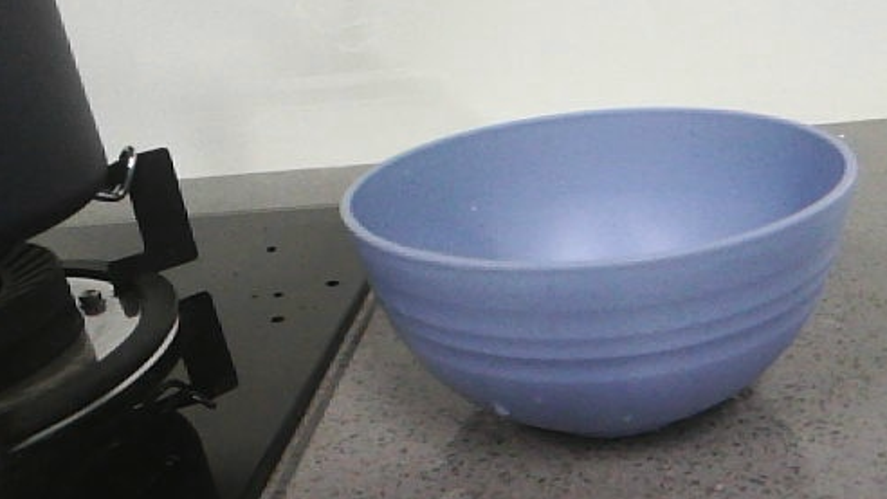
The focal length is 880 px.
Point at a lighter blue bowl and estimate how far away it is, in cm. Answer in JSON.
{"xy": [595, 267], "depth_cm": 19.5}
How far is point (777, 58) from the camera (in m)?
0.56
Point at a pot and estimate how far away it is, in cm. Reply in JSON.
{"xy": [29, 87], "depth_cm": 27.2}
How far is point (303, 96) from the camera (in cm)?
56.2
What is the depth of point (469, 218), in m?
0.32
